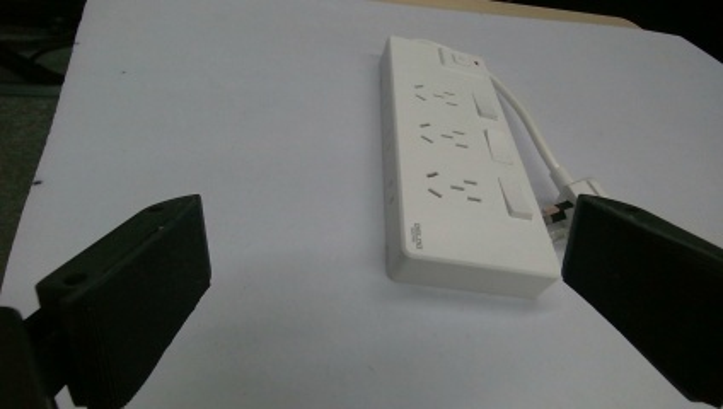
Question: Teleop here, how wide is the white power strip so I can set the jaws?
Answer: 0.090 m or so.

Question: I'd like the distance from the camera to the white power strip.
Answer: The depth is 0.187 m.

